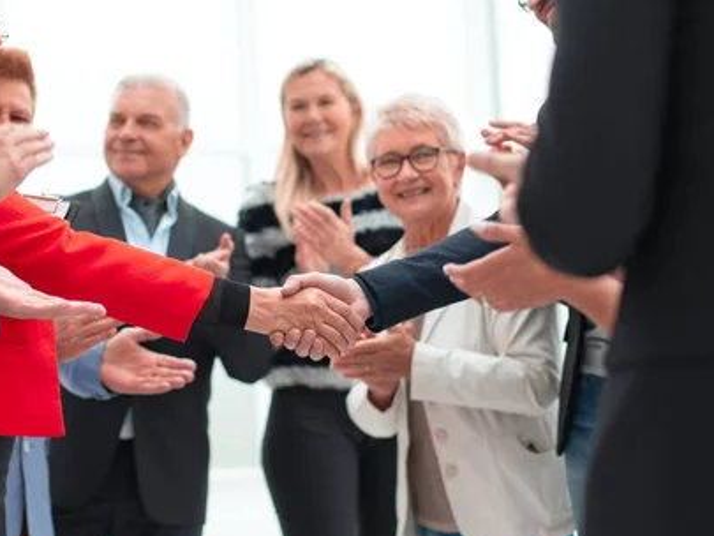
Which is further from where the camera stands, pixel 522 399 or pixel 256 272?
pixel 256 272

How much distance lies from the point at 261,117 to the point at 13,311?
447 centimetres

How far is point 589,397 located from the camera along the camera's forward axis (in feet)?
7.42

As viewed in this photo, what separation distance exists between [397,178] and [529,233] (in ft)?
5.95

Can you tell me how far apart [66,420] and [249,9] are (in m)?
3.53

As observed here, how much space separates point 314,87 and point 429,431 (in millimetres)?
1292

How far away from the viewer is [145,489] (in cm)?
294

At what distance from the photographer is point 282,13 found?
6.15 m

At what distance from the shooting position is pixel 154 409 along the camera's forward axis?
3001mm

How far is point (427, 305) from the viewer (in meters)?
2.35

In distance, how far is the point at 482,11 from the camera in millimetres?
6498

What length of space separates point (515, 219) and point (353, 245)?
203cm

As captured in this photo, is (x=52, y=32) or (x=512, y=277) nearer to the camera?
(x=512, y=277)

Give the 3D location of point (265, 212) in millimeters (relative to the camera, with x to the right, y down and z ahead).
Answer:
(-267, -162, 3391)

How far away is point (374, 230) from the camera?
3286 millimetres

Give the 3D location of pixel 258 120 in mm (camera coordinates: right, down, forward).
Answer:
(-511, -762, 6020)

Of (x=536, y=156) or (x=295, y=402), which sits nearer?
(x=536, y=156)

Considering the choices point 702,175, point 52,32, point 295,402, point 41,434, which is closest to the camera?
point 702,175

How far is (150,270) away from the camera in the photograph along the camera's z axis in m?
2.21

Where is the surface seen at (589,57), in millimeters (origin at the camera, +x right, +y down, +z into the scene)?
(177, -160, 897)

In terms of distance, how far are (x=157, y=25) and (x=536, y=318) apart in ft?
12.7

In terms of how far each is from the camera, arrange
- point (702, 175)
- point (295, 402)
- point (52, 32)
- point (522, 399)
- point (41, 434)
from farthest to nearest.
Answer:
point (52, 32), point (295, 402), point (522, 399), point (41, 434), point (702, 175)

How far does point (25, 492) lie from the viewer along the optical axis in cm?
269
